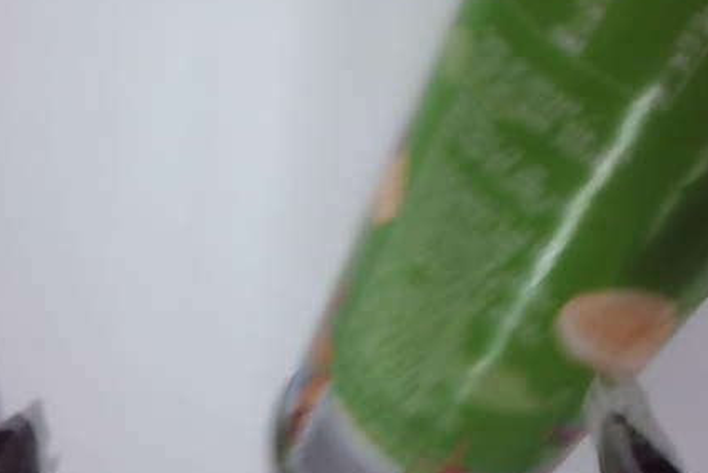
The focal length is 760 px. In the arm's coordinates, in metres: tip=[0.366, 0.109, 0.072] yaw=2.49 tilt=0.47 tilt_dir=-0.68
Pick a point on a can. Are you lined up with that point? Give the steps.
Can: at (675, 29)
Spot straight below the gripper: (465, 211)
Gap right in the image ≈ 0.027 m
Gap up in the image ≈ 0.039 m
Image right, in the arm's axes = (cos(yaw), sin(yaw)) = (cos(2.49), sin(2.49)) = (-0.795, 0.606)
Image up, in the arm's axes = (-sin(yaw), cos(yaw)) = (-0.606, -0.795)
Move = gap right × image right + gap up × image up = 0.027 × (-0.795, 0.606) + 0.039 × (-0.606, -0.795) = (-0.045, -0.015) m
Goal = tip + move = (0.366, 0.109) + (-0.045, -0.015) = (0.321, 0.094) m
Distance to move = √((-0.045)² + (-0.015)²) = 0.047 m
Lined up (within 0.02 m)? 0.047 ≥ 0.02, so no
